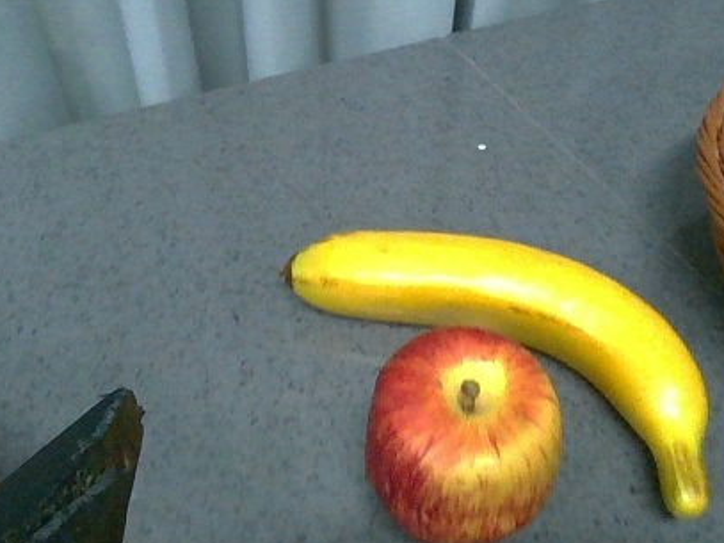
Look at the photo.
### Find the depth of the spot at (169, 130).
43.3 centimetres

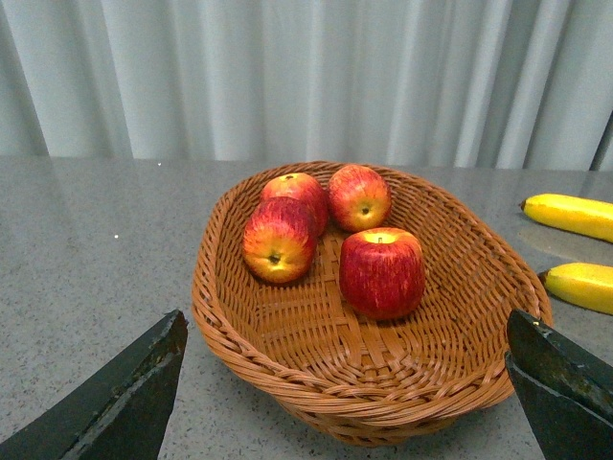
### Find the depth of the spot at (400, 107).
62.2 centimetres

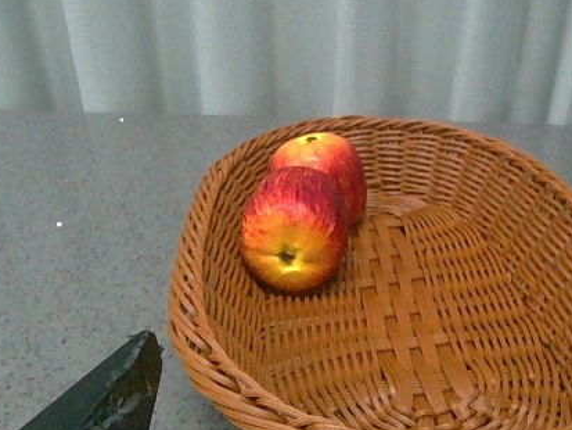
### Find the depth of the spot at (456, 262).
36.4 centimetres

